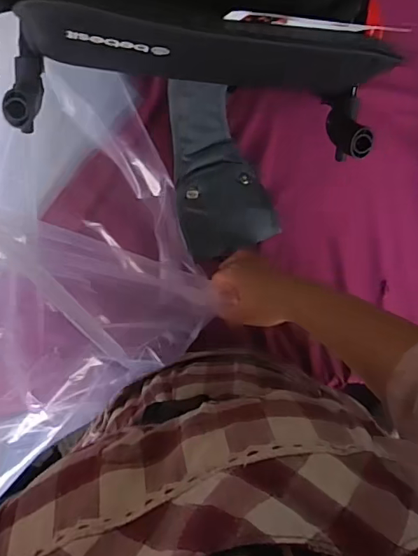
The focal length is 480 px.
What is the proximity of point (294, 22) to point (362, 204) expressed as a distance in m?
0.367

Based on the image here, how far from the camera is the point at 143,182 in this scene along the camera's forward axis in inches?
25.87

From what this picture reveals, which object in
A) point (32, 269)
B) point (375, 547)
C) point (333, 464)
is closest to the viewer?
point (375, 547)

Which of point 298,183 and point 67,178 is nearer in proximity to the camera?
point 67,178

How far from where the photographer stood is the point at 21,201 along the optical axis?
24.22 inches

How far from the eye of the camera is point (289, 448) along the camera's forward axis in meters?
0.274

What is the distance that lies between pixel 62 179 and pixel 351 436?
0.500 m

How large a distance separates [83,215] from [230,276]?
0.716 ft

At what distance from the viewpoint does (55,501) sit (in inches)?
11.00

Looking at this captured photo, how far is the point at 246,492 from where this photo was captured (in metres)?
0.245

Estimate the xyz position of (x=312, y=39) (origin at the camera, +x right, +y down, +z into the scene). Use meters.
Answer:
(0.093, -0.214, 0.417)

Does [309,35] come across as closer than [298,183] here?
Yes

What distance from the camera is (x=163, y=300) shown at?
659mm

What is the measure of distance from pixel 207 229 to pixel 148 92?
0.688 ft

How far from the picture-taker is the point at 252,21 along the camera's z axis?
1.304ft

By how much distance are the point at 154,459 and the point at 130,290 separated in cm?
38.3

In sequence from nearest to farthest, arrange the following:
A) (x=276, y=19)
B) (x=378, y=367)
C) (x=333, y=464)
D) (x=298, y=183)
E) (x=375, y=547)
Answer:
(x=375, y=547)
(x=333, y=464)
(x=276, y=19)
(x=378, y=367)
(x=298, y=183)

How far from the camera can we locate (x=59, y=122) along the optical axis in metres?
0.632

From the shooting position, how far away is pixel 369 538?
228mm

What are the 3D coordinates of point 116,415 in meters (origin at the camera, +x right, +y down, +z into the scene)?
(-0.094, 0.139, 0.496)

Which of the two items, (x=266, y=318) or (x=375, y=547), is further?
(x=266, y=318)

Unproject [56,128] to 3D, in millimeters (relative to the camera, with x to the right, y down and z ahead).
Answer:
(-202, -199, 631)

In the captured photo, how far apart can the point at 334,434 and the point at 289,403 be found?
40 millimetres
